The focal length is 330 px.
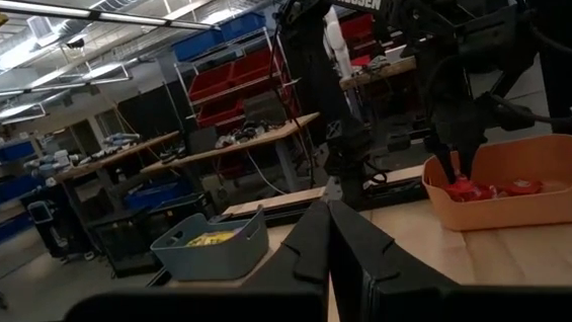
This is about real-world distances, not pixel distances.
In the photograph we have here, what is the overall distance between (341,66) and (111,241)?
93.64 inches

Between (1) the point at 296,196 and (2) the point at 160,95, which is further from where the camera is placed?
(2) the point at 160,95

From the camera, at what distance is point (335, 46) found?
2345 mm

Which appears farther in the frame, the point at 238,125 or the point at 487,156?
the point at 238,125

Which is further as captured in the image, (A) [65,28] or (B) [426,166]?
(A) [65,28]

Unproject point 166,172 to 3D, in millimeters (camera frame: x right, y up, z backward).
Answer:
(-1260, -123, -3479)

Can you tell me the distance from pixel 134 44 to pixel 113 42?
0.286 meters

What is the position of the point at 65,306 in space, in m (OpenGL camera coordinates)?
(-1.752, -1.154, -2.617)

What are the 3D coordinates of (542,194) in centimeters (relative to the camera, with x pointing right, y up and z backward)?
(32.1, -4.3, -40.0)

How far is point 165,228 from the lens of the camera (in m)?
2.581

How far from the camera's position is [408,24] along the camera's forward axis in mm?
432

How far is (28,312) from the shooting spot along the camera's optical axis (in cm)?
270.9

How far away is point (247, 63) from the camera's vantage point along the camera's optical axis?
3.521 m

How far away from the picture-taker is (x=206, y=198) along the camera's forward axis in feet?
8.374

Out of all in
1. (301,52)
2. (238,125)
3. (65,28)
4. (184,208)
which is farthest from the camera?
(65,28)

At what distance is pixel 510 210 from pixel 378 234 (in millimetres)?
442

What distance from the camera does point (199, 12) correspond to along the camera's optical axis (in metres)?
4.128

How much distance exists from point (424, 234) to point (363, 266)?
480 mm

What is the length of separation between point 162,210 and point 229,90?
5.074 ft

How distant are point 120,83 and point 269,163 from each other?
2.755m

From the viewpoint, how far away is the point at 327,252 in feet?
0.233

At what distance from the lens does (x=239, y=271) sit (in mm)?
549

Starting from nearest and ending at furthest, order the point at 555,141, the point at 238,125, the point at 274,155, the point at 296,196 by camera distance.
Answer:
the point at 555,141 < the point at 296,196 < the point at 274,155 < the point at 238,125
